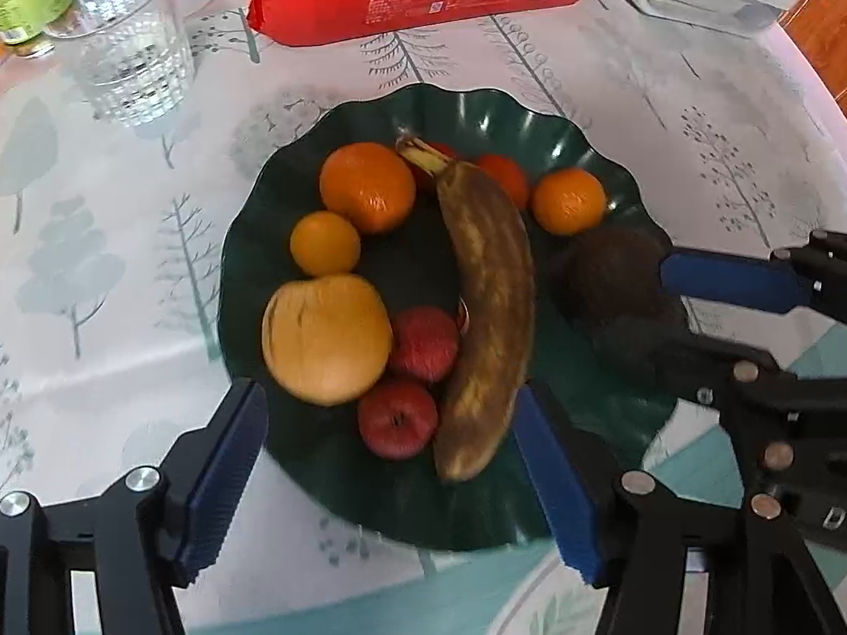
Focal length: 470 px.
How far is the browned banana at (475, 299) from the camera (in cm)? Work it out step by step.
Real size: about 13.3 cm
Edges: (458, 161), (495, 453)
Size in the image = sqrt((495 - 458)^2 + (453 - 161)^2) = 294 px
Distance from the camera = focal length * real size / size in the image = 470 * 13.3 / 294 = 21.3 cm
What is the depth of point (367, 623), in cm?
18.0
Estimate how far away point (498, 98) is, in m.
0.258
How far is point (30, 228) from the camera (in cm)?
23.2
